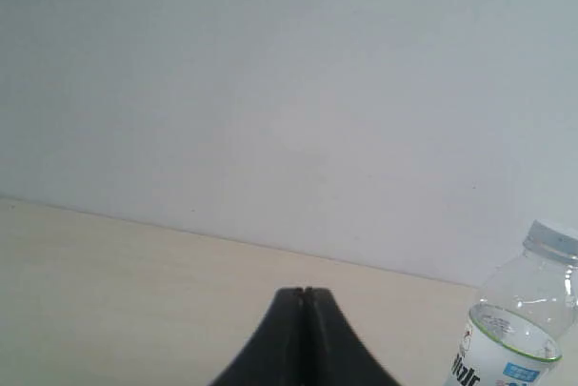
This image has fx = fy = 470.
The bottle is the target. How far do I shift sideways and vertically to align? Right by 144 mm; down by 160 mm.
